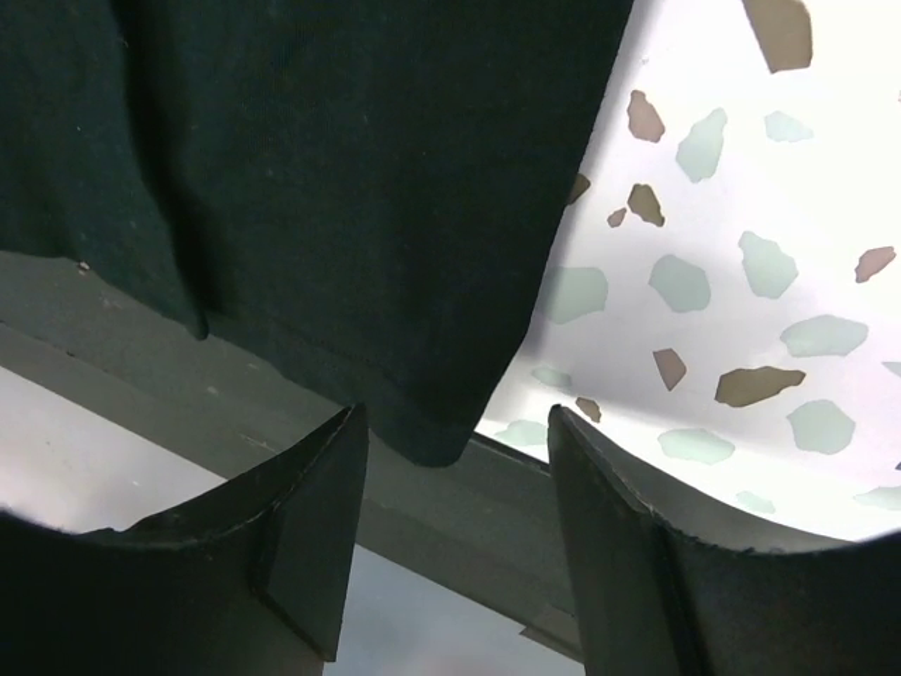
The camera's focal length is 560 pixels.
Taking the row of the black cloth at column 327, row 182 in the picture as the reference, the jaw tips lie below it.
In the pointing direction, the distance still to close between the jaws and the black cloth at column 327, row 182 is 36 millimetres.
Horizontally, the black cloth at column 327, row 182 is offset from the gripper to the left.
